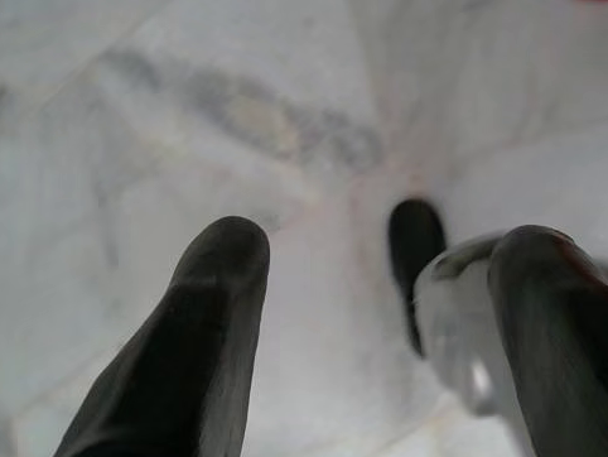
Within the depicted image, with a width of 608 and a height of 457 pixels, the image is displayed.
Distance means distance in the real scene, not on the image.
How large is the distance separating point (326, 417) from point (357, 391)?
5.4 cm

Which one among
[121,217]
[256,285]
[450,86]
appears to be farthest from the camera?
[121,217]

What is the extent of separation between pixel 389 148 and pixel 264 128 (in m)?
0.16

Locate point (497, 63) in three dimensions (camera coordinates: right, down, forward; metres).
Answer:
(0.234, -0.199, 0.600)

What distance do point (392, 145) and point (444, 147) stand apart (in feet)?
0.21

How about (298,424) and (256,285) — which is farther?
(298,424)

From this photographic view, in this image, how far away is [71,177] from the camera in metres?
0.71

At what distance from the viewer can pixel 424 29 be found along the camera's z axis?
0.61 metres

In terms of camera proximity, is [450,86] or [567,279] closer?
[567,279]

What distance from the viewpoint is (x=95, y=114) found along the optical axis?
27.64 inches

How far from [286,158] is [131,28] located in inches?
10.58

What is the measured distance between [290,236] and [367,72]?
0.744 feet

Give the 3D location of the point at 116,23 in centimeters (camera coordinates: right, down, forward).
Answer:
(-24.4, -26.9, 69.0)

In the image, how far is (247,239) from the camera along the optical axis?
10.0 centimetres

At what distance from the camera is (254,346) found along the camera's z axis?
3.93 inches

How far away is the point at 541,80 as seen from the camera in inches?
23.27

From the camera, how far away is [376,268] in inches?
25.14

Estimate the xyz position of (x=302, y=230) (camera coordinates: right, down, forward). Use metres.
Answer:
(-0.001, 0.003, 0.654)

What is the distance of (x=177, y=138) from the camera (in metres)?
0.68

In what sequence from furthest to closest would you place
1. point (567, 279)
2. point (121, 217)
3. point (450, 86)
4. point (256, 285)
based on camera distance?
point (121, 217) → point (450, 86) → point (256, 285) → point (567, 279)

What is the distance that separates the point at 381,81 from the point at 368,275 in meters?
0.24

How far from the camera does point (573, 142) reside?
1.928 feet
